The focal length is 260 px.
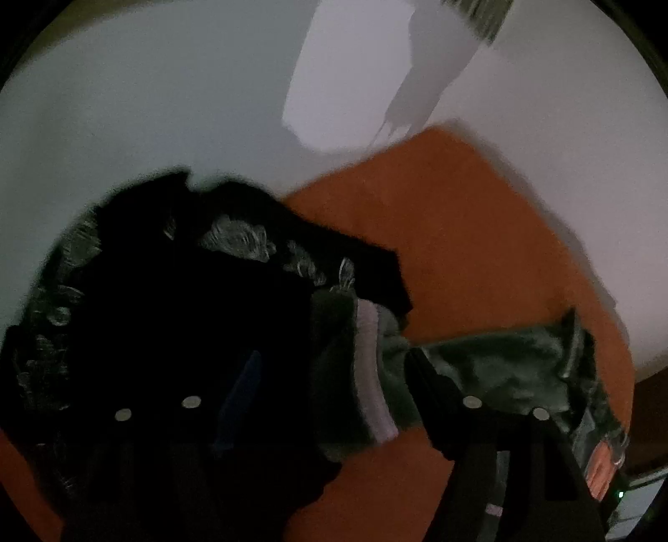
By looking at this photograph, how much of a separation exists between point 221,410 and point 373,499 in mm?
307

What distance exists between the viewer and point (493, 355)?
1.188 ft

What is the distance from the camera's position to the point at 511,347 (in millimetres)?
374

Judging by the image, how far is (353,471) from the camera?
0.260 m

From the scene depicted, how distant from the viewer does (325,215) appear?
1.486 ft

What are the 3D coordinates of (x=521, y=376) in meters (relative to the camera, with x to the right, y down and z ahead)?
(0.334, 0.170, 0.341)

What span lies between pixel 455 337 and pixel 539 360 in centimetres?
21.4

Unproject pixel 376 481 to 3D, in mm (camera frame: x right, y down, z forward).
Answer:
(58, 262, 257)

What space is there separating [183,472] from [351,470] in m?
0.296

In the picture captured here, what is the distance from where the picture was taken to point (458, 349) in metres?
0.368

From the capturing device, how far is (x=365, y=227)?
1.505 feet

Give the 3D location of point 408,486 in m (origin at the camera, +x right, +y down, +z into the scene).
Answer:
(0.104, 0.281, 0.255)

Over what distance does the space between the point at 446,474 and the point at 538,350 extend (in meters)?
0.307

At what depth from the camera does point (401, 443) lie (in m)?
0.291

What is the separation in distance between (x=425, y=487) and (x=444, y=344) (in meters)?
0.228

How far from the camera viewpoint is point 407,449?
287 millimetres

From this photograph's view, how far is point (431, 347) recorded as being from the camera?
372 millimetres
